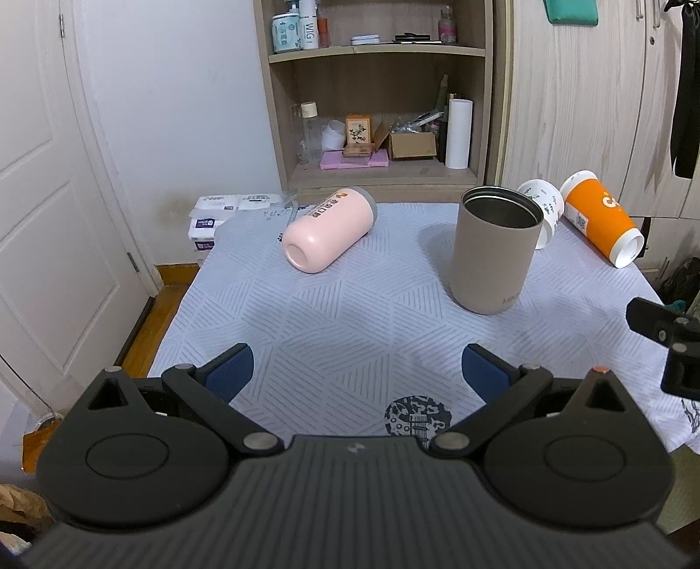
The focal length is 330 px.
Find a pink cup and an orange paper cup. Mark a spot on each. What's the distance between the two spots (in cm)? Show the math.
Pink cup: at (327, 232), depth ≈ 33.4 cm
Orange paper cup: at (596, 214), depth ≈ 34.2 cm
Difference in the image plane ≈ 35.3 cm
Depth difference = 34.2 - 33.4 = 0.8 cm
Total distance = √(difference in the image plane² + depth difference²) = √(35.3² + 0.8²) = 35.3 cm
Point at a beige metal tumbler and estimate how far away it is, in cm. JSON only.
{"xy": [492, 255], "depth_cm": 24.7}
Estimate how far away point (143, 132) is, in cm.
96.8
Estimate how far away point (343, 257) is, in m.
0.376
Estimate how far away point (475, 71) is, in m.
0.602
